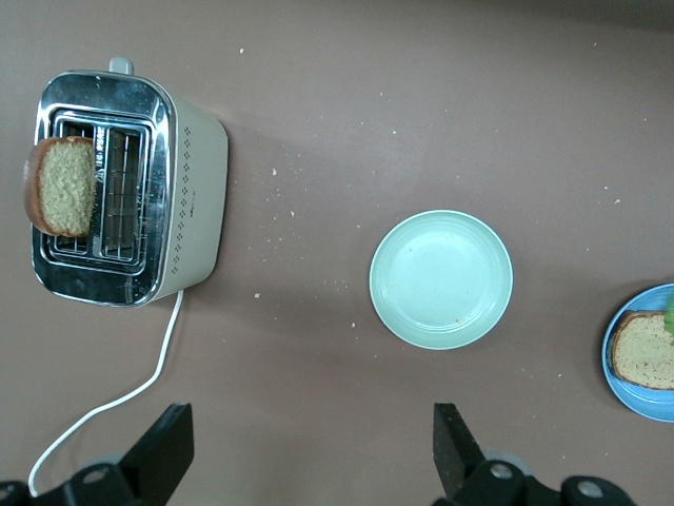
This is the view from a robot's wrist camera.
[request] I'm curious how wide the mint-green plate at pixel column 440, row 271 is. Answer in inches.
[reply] 8 inches
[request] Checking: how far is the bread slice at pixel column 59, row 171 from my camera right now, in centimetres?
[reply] 41 centimetres
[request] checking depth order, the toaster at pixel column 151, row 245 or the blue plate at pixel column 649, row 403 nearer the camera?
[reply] The toaster
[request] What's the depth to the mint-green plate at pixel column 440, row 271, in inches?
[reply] 23 inches
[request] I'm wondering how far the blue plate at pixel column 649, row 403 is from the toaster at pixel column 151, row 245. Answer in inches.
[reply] 27 inches
